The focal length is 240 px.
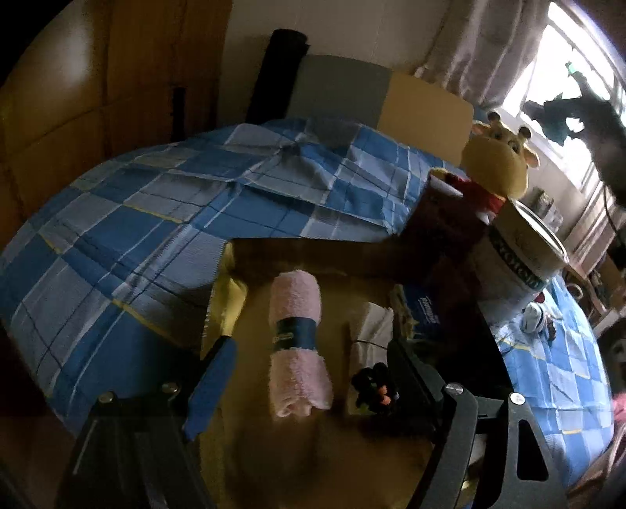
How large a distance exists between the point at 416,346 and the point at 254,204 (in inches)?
12.36

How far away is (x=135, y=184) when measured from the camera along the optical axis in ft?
1.248

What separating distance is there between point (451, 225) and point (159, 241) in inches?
16.01

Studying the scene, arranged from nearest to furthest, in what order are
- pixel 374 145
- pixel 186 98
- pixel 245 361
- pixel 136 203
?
pixel 245 361, pixel 136 203, pixel 374 145, pixel 186 98

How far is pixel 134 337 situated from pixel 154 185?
0.334 metres

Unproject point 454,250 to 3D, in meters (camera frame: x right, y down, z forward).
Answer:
(0.205, -0.032, 0.298)

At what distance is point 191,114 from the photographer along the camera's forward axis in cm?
87.9

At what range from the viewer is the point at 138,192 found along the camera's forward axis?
0.362 meters

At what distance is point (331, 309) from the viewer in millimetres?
257

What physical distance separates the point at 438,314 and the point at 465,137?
916 mm

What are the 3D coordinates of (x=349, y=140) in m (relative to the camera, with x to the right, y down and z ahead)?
(0.110, -0.372, 0.594)

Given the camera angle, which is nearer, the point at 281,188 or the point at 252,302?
the point at 252,302

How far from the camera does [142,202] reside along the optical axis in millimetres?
342

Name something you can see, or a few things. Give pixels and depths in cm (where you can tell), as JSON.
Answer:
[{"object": "white paper cup", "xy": [520, 259]}, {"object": "yellow giraffe plush", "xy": [499, 157], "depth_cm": 21.5}, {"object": "pink rolled towel", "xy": [299, 341], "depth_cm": 17.8}, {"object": "cardboard box", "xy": [297, 251], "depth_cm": 26.6}, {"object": "bed", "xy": [117, 219], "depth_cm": 30.3}]

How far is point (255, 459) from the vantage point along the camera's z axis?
5.74 inches

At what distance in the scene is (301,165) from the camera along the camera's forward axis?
49.0cm

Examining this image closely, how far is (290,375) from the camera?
16.4 centimetres

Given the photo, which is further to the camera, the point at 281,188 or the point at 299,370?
the point at 281,188
